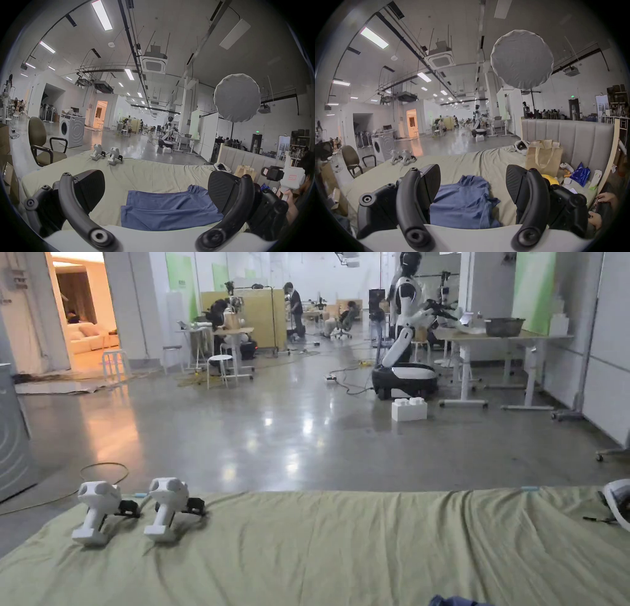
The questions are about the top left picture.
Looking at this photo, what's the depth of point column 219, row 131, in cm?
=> Roughly 705.0 centimetres.
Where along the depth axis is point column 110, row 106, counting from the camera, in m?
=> Approximately 6.681 metres.
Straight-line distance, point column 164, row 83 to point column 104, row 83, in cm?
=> 489.9 centimetres
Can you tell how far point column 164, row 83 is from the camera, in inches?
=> Point column 164, row 83 sits about 296.3 inches away.
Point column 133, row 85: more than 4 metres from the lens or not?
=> yes
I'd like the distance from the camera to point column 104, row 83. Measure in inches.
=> Depth: 216.4 inches.
